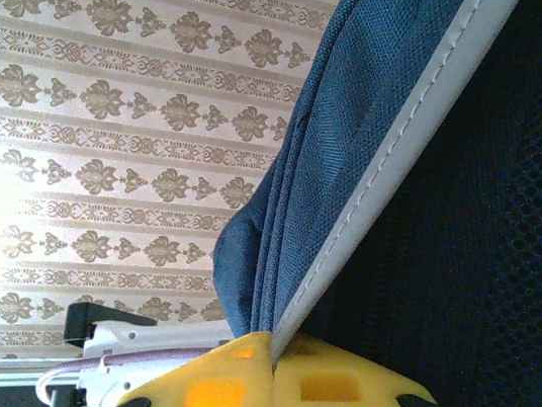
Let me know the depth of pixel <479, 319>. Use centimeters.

10.3 centimeters

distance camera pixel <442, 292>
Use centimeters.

10.4 centimeters

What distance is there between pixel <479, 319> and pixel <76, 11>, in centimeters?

73.3 centimeters

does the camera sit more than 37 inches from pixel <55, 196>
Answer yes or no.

no

